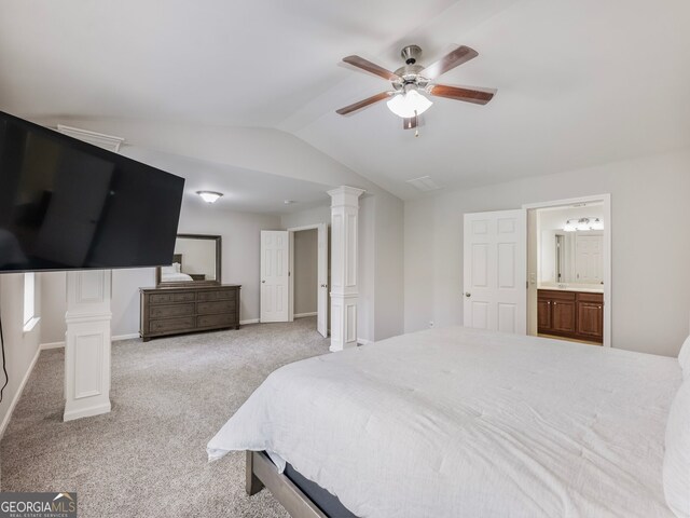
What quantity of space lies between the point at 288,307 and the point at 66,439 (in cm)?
468

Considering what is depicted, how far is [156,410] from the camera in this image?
108 inches

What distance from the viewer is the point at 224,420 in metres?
2.60

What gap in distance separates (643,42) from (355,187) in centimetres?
308

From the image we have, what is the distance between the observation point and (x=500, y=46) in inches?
91.0

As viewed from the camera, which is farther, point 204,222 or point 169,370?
point 204,222

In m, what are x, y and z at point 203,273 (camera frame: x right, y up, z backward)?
(-2.62, -0.27, -6.17)

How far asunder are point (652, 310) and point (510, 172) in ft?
6.36

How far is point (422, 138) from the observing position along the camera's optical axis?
3.59 m

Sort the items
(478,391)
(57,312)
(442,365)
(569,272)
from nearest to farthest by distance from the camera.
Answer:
1. (478,391)
2. (442,365)
3. (57,312)
4. (569,272)

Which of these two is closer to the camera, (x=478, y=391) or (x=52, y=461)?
(x=478, y=391)

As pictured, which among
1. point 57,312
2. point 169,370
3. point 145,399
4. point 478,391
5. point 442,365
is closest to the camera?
point 478,391

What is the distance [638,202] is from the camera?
10.6 feet

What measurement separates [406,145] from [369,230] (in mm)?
1489

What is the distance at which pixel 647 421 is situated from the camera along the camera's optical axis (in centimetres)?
120

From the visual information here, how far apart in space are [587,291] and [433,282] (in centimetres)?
222

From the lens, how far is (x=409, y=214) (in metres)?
5.21

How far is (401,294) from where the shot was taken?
522cm

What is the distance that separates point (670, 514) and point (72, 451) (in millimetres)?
2960

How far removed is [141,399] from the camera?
2963 millimetres

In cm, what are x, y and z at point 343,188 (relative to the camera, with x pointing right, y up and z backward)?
(-2, 95, -451)

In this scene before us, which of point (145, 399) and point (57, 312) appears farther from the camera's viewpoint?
point (57, 312)

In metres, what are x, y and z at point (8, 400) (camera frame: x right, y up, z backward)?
(-2.53, -1.07, -2.51)
